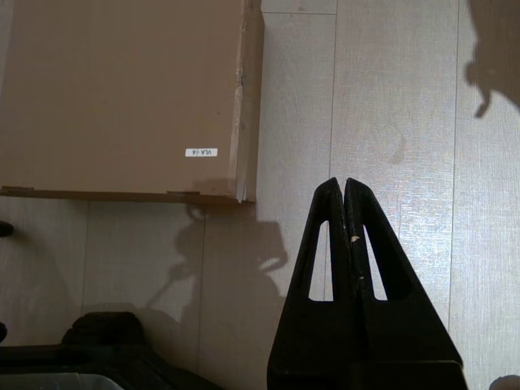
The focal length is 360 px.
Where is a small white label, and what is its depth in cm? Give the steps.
Position in the image: (192, 152)
Endpoints: (185, 152), (216, 152)
Span in pixels = 216 - 185 = 31 px
Physical span: about 3.7 cm
Depth = focal length * physical span / span in pixels = 360 * 3.7 / 31 = 43.0 cm
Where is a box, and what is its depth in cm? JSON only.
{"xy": [121, 112], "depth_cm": 43.0}
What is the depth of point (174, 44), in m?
0.430
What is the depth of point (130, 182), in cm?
42.3
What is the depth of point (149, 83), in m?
0.430
